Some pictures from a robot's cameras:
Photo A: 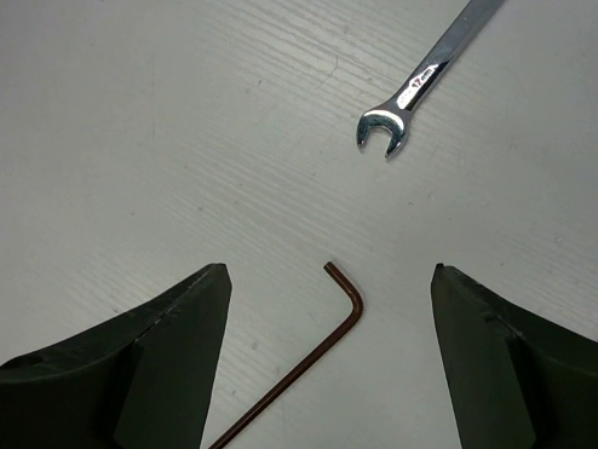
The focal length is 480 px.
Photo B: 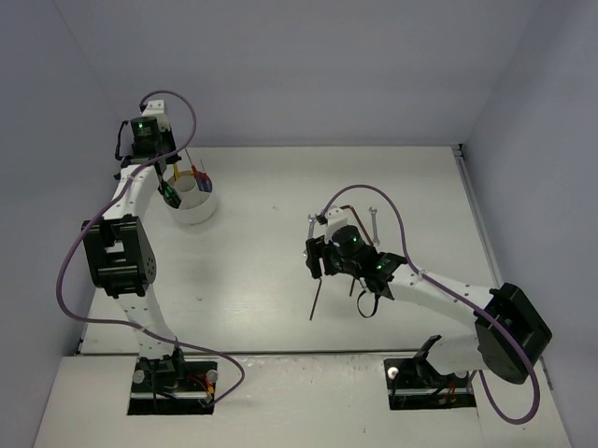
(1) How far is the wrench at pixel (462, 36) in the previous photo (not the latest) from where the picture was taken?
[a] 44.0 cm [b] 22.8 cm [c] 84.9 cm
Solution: [b] 22.8 cm
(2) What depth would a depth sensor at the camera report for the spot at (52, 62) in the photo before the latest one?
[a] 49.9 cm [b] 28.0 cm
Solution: [b] 28.0 cm
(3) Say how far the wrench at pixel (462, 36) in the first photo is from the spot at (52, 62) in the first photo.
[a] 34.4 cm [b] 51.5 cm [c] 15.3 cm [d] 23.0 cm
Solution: [d] 23.0 cm
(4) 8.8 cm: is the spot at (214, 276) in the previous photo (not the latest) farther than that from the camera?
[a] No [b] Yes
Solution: [b] Yes
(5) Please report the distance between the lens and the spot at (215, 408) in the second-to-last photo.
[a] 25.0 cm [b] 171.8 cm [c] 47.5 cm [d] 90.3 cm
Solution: [a] 25.0 cm
